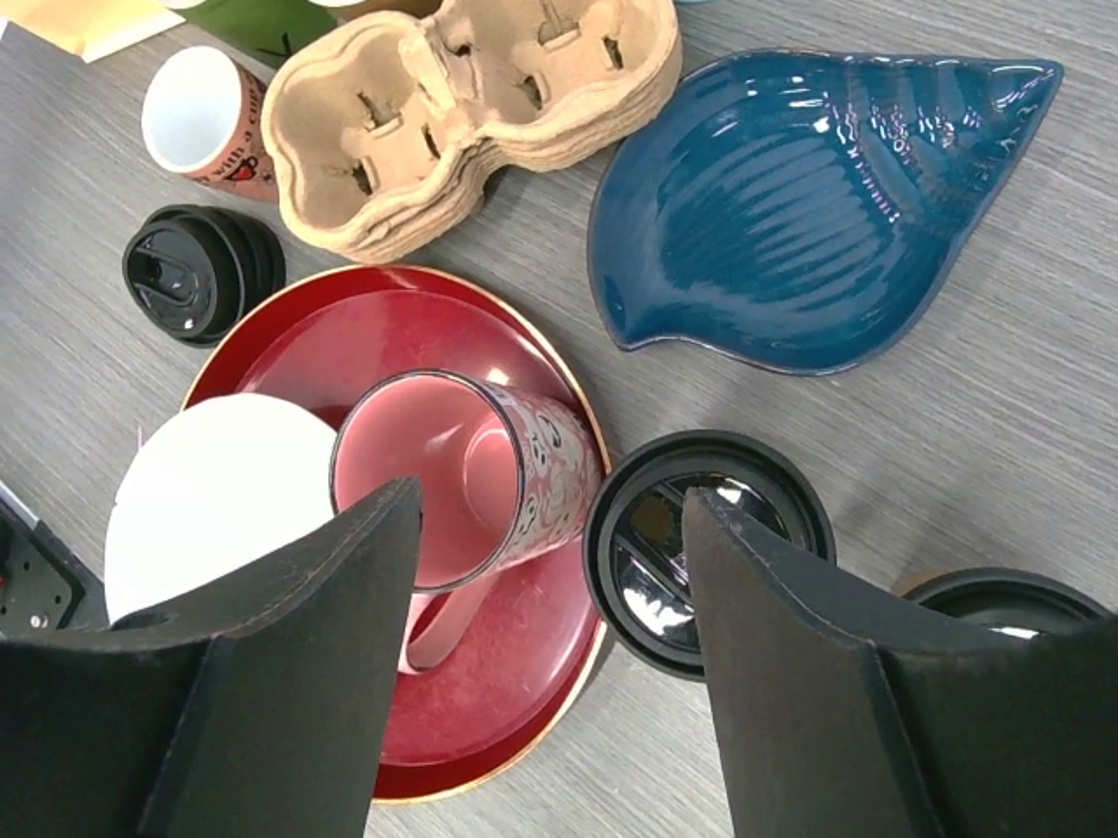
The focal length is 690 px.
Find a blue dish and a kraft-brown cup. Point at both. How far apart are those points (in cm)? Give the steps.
Blue dish: pixel (786, 219), depth ~ 32.9 cm
Kraft-brown cup: pixel (203, 103), depth ~ 36.0 cm
Gap across the image ~ 30.8 cm
Depth gap = 36.0 - 32.9 = 3.1 cm
Total distance = sqrt(gap across the image**2 + depth gap**2) = sqrt(30.8**2 + 3.1**2) = 31.0 cm
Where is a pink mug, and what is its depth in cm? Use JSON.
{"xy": [483, 510], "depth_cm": 37.4}
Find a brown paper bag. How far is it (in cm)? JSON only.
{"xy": [91, 30], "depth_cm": 48.5}
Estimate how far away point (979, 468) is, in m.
0.31
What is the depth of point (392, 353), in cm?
40.6
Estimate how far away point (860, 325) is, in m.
0.31
